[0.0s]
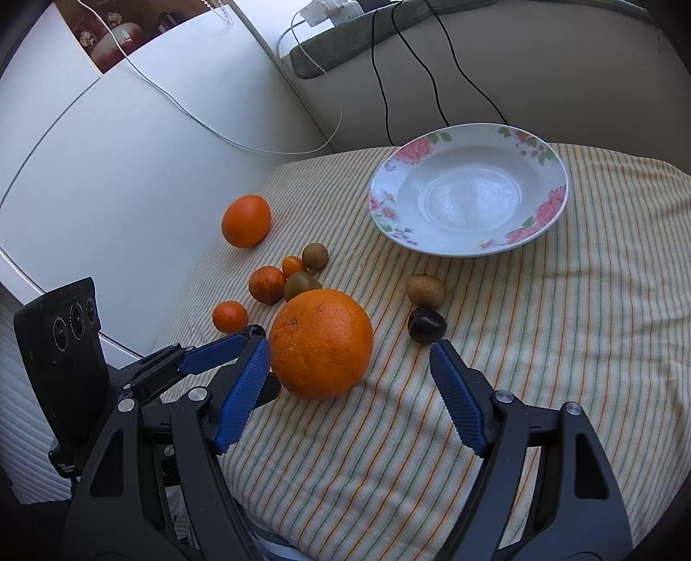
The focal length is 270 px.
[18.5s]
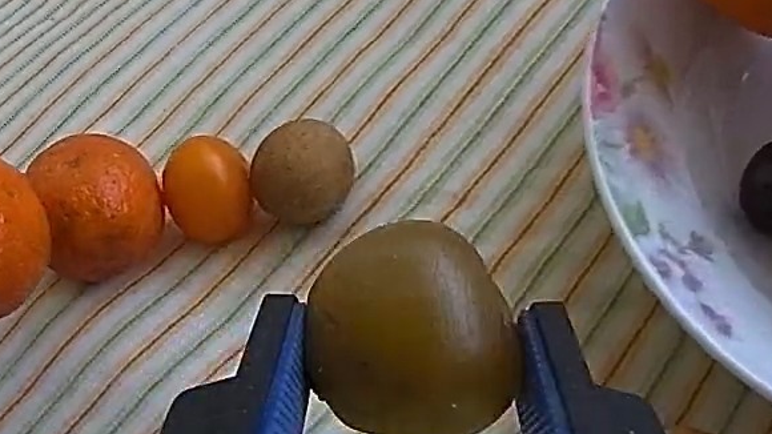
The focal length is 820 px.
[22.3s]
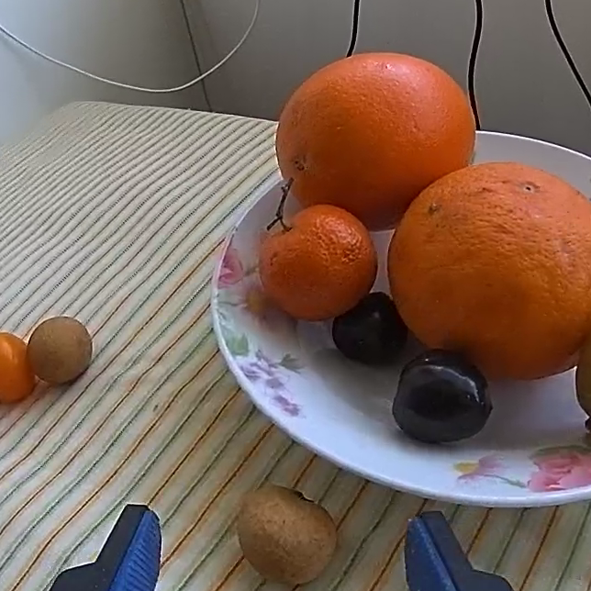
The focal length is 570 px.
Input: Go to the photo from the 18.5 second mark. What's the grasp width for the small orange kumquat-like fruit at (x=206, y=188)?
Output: ~22 millimeters
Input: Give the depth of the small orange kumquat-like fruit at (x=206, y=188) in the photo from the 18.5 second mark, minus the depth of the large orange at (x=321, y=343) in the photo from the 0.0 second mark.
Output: 59 millimeters
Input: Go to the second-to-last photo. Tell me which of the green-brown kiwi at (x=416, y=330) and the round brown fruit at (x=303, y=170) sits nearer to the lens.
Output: the green-brown kiwi
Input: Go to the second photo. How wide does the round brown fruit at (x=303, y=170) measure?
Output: ~27 millimeters
